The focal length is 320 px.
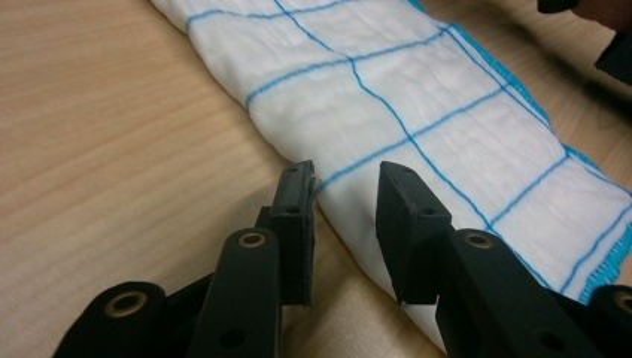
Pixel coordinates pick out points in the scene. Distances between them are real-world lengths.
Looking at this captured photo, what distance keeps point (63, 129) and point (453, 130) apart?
15.7 centimetres

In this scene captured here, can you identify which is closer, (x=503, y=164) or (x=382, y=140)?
(x=382, y=140)

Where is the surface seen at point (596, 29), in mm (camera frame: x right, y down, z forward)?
(241, -129, 277)

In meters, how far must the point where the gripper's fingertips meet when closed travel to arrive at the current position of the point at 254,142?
0.04

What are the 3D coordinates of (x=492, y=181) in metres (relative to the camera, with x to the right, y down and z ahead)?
(0.079, 0.001, 0.145)

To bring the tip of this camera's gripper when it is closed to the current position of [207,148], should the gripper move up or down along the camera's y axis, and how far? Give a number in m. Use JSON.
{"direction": "up", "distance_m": 0.019}

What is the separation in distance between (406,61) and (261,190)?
105mm

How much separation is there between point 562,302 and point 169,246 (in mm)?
100

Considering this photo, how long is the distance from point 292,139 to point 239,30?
2.20 inches

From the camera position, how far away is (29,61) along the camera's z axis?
120 mm

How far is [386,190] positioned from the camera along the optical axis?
8.8 centimetres

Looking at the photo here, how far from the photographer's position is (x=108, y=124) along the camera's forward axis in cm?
11.5

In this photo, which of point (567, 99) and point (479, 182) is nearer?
point (479, 182)

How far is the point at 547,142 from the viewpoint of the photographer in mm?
164

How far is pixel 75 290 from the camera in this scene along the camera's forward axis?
8.7 cm

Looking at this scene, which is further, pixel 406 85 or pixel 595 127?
pixel 595 127

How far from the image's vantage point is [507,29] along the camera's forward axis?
9.21 inches

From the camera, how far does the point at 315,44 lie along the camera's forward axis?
15.2cm

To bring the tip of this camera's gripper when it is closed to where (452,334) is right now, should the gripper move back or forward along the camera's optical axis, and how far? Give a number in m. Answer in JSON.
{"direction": "back", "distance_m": 0.046}

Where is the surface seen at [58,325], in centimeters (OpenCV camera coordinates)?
(-6.6, 3.7, 8.2)

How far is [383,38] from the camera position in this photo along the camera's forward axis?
17.2cm

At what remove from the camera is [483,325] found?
0.05 meters

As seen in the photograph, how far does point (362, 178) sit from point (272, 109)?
0.138ft

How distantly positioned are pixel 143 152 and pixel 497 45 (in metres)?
0.23

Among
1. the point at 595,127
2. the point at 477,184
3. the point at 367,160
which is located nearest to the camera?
the point at 367,160

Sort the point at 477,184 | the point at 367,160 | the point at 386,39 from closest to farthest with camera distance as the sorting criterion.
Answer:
the point at 367,160 < the point at 477,184 < the point at 386,39

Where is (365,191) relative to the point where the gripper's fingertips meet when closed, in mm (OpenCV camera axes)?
(8, -3, 1)
